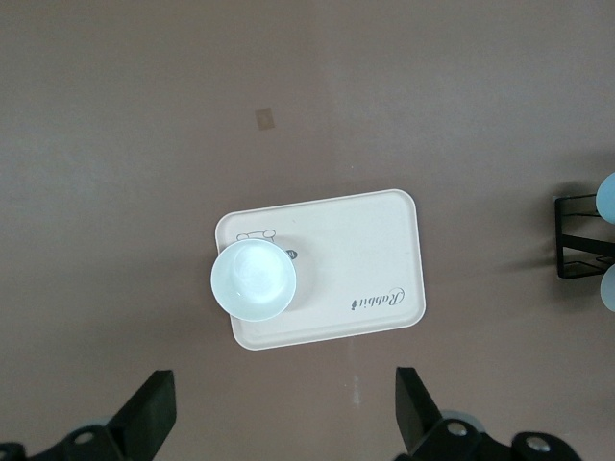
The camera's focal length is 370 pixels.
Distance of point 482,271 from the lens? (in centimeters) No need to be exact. 59 centimeters
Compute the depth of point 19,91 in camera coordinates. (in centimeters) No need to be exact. 53 centimeters
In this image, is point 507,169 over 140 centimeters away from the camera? no
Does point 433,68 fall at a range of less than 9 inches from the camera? no
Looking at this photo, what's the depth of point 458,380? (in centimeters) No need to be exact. 62 centimeters
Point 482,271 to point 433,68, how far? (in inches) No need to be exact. 13 inches
